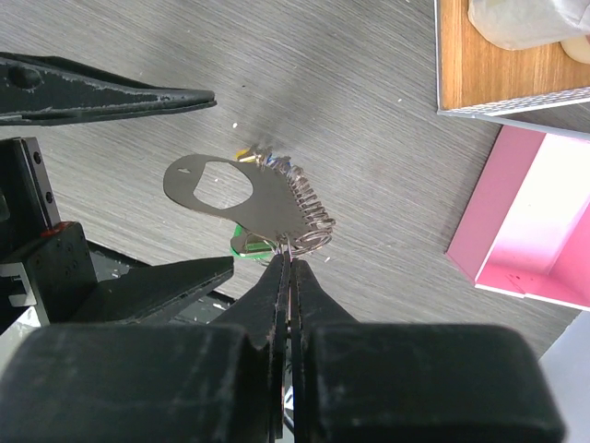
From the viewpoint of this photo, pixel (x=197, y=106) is 0.169 metres away.
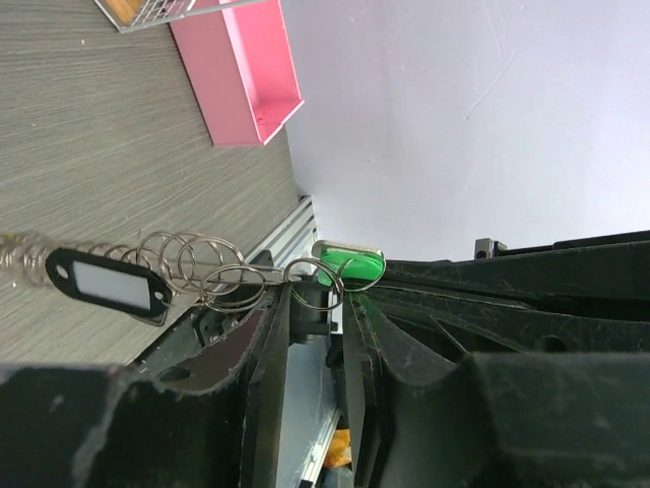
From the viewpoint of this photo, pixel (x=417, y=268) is 0.156 metres away.
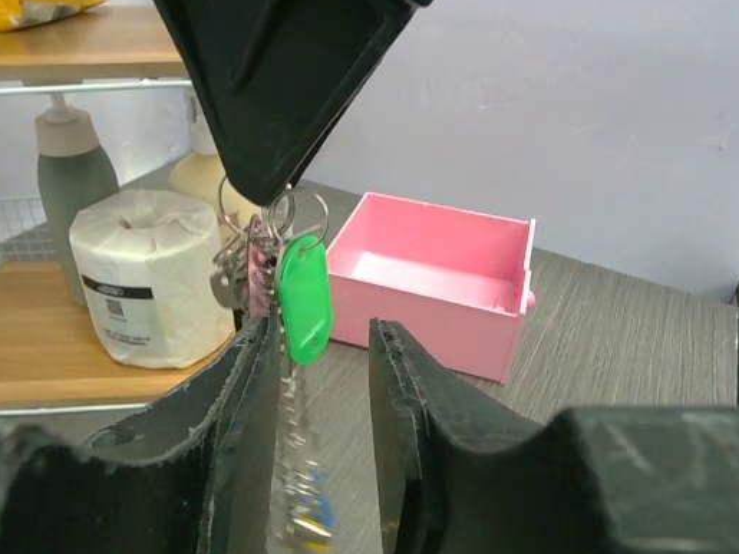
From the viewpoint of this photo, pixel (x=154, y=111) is 0.743 metres away.
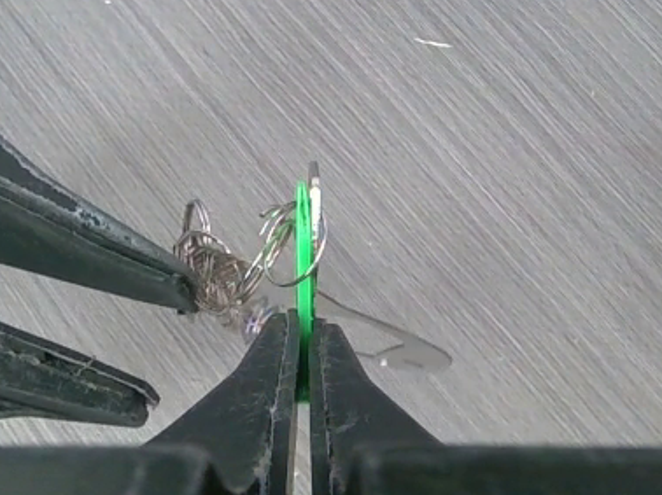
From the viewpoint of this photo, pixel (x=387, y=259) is 0.430 metres away.
